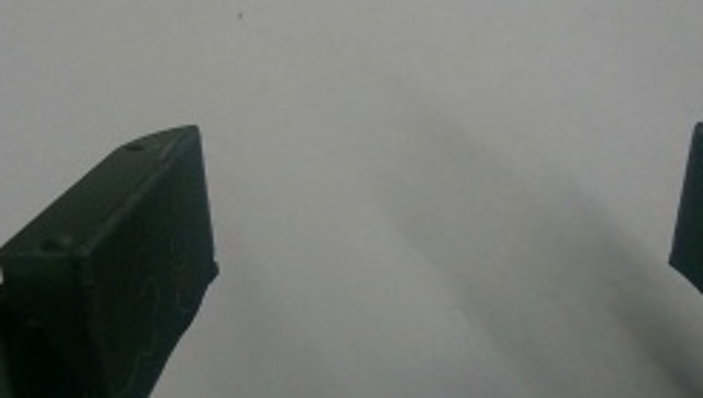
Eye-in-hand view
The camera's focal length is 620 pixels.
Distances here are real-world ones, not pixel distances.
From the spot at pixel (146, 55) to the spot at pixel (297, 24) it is 5cm.
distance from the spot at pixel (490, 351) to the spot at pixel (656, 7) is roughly 9cm
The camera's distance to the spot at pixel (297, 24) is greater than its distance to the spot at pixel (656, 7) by 3cm.
